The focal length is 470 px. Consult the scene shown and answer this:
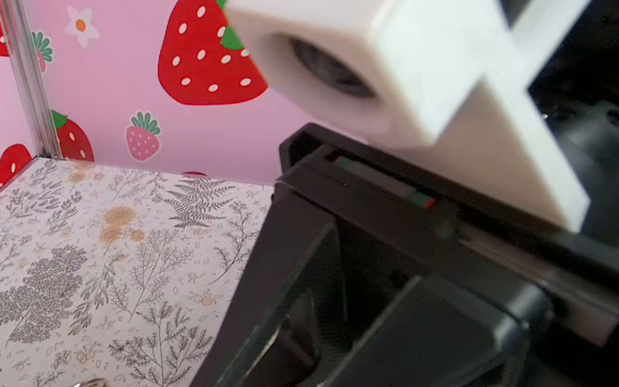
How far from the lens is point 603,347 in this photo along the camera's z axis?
0.122m

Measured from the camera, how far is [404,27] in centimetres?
6.9

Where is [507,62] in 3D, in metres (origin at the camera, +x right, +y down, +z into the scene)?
(0.027, -0.018, 0.084)

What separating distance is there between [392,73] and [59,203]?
674 mm

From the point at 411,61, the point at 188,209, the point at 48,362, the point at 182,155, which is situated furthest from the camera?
the point at 182,155

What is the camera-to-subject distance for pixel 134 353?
443 mm

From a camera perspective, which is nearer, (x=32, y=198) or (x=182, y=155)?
(x=32, y=198)

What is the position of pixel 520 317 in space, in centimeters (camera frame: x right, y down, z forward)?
(4.0, 2.4, 11.4)

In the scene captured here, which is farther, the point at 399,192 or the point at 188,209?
the point at 188,209

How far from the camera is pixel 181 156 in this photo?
769mm

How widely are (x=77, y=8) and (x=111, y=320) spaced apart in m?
0.467

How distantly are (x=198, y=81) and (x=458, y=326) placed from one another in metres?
0.643

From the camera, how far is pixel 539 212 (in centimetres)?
13.0

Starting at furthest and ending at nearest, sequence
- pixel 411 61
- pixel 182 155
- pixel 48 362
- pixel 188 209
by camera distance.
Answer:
pixel 182 155 > pixel 188 209 > pixel 48 362 > pixel 411 61

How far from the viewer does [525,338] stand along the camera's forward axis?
0.117 meters

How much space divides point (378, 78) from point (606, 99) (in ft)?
0.366

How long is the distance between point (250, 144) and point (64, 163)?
1.046ft

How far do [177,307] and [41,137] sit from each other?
0.493 meters

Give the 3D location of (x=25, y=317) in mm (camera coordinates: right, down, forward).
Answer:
(-311, 132, 457)

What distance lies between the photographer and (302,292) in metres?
0.136

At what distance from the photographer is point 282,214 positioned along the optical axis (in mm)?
139

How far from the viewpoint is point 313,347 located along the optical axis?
0.156 metres
